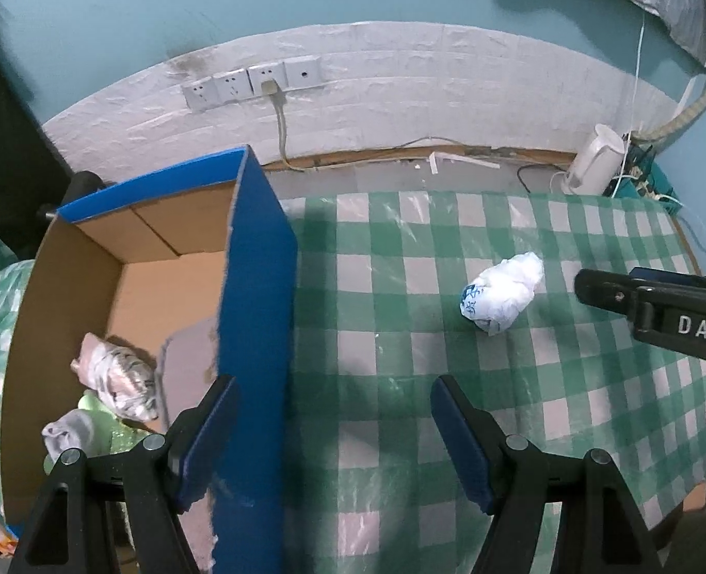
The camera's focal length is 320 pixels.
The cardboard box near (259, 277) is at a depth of 17.3 cm.
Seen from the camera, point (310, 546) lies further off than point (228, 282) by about 3.1 cm.
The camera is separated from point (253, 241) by 16.8 cm.
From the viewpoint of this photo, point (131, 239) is 24.9 cm away.
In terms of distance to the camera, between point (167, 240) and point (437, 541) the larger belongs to point (167, 240).
